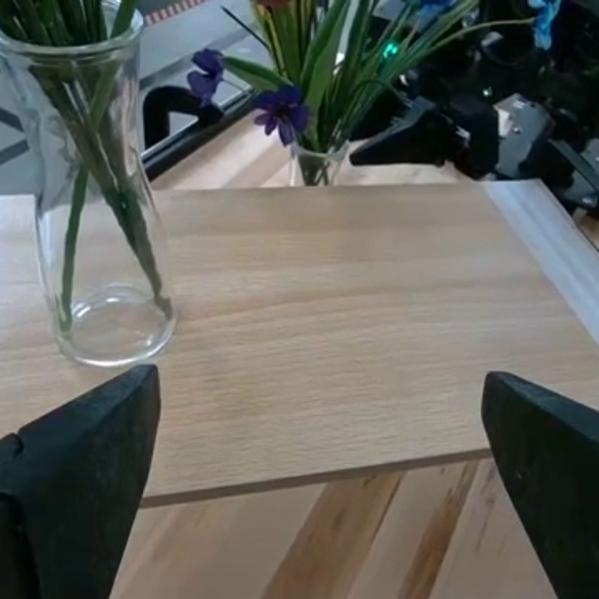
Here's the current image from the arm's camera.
Query: From fingertips to the vase located at (102, 243), what's the distance?
A) 0.277 m B) 0.145 m C) 0.076 m D) 0.527 m
Result: B
